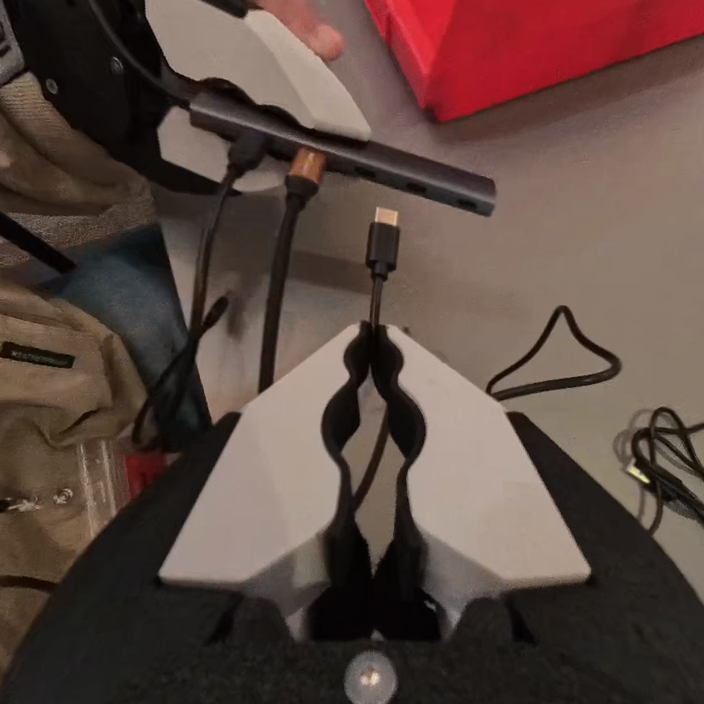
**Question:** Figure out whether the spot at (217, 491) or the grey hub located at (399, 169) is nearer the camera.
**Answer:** the spot at (217, 491)

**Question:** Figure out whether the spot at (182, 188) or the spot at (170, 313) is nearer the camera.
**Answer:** the spot at (182, 188)

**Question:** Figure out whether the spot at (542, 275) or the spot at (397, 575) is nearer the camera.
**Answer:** the spot at (397, 575)

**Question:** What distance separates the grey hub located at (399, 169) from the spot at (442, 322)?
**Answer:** 13.0 centimeters

